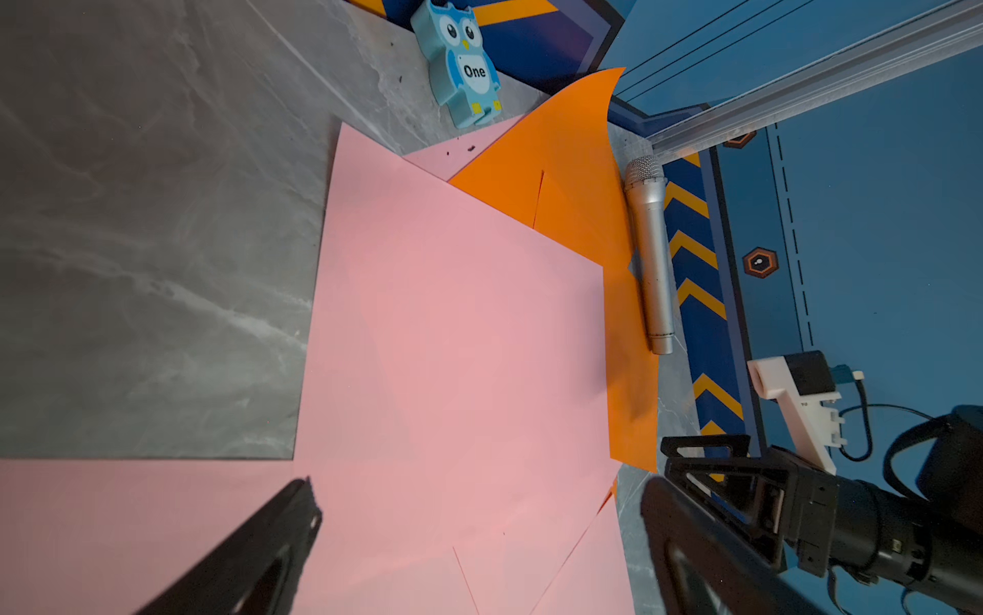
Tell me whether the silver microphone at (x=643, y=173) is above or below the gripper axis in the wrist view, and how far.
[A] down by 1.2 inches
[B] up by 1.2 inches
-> [B] up by 1.2 inches
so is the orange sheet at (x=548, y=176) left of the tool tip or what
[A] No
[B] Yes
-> [A] No
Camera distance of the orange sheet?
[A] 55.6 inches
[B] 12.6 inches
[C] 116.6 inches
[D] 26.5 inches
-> [B] 12.6 inches
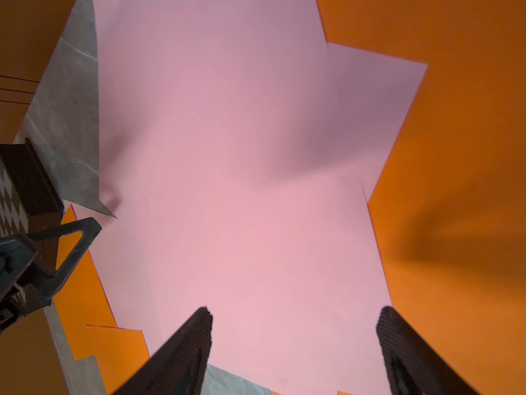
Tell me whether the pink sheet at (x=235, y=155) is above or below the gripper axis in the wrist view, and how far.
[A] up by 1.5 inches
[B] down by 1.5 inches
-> [A] up by 1.5 inches
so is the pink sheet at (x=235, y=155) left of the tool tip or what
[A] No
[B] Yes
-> [B] Yes
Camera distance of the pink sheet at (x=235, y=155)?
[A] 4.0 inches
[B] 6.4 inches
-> [B] 6.4 inches
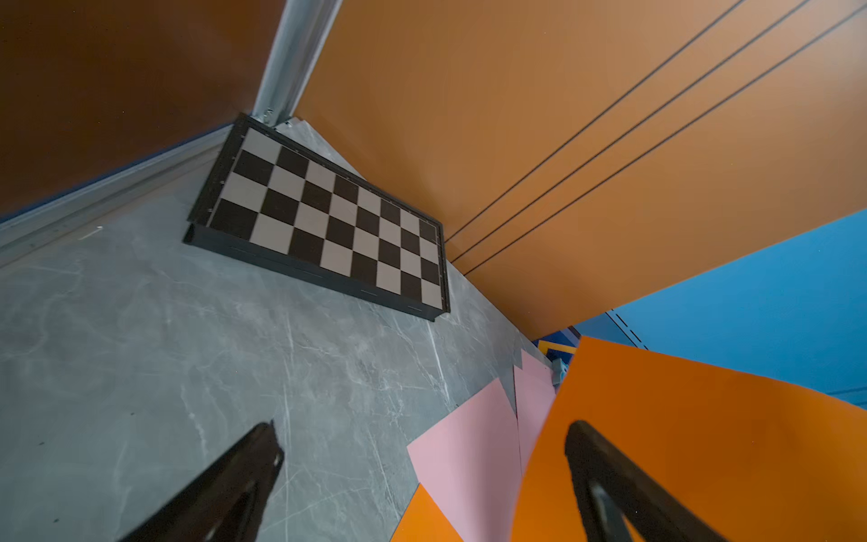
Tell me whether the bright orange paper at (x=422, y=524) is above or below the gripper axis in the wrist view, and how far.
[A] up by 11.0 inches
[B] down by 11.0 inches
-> [B] down by 11.0 inches
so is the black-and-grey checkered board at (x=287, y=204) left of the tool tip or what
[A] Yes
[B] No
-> [A] Yes
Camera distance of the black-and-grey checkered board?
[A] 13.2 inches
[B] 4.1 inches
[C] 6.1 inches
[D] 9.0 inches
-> [A] 13.2 inches
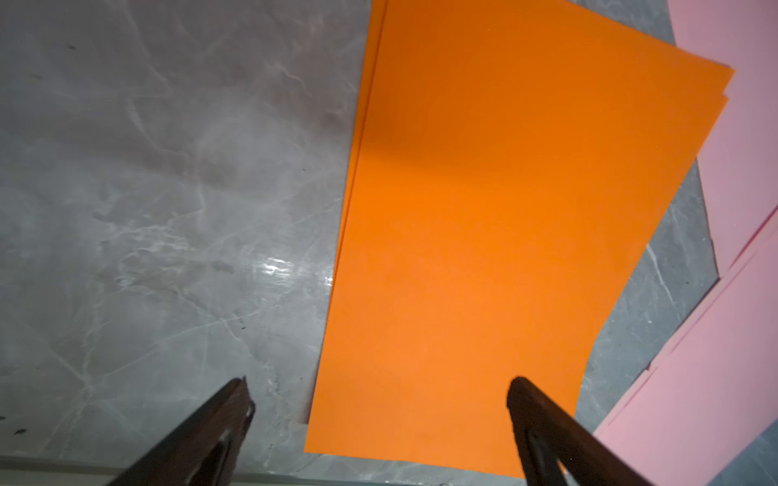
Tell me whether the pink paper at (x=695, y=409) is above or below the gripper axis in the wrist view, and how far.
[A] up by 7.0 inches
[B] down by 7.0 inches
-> [B] down by 7.0 inches
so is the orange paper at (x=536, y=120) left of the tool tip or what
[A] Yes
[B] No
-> [B] No
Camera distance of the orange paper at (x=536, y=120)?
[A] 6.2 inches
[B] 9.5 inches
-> [A] 6.2 inches
